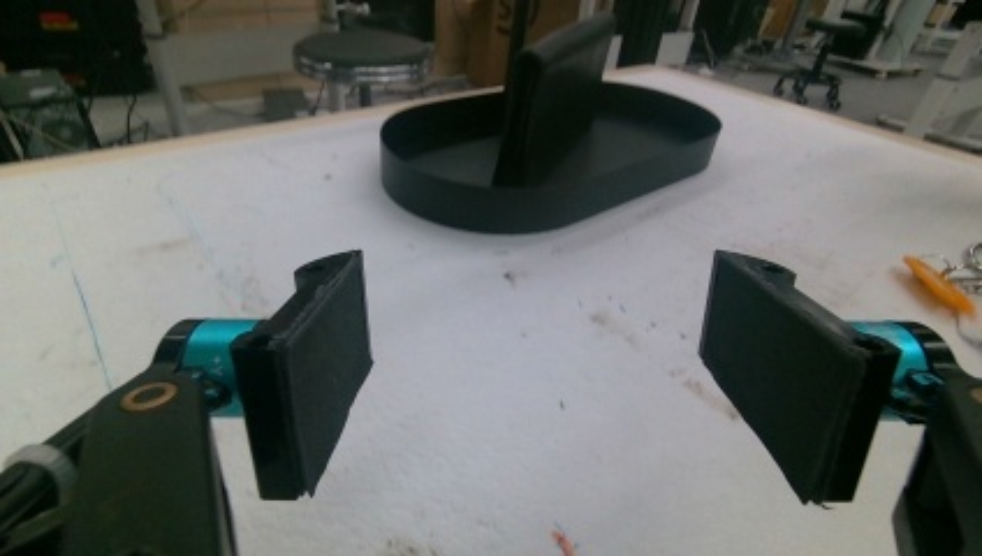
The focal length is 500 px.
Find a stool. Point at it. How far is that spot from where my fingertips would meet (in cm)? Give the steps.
Where the fingertips would meet: at (534, 311), depth ≈ 11.4 cm
Stool: at (362, 59), depth ≈ 105.8 cm
Forward = object depth - fingertip depth = 105.8 - 11.4 = 94.4 cm
Right of the fingertips ≈ -28.2 cm
Down from the fingertips ≈ -47.0 cm
Total distance = √(forward² + right² + down²) = √(94.4² + (-28.2)² + (-47.0)²) = 109.2 cm
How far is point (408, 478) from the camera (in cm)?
16.4
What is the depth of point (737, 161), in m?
0.421
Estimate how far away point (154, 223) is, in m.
0.274
